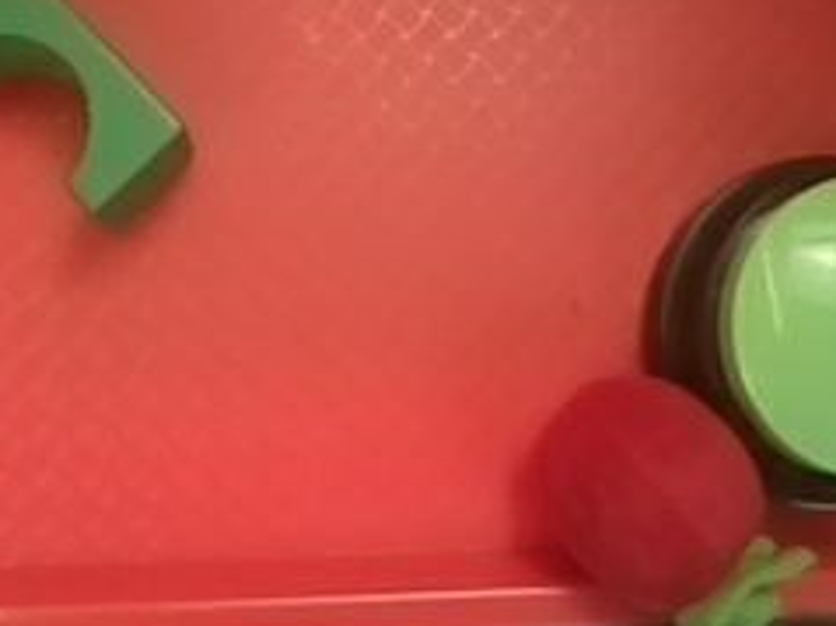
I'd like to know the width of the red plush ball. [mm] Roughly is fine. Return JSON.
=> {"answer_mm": 51}
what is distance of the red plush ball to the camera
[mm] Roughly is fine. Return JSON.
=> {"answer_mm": 248}
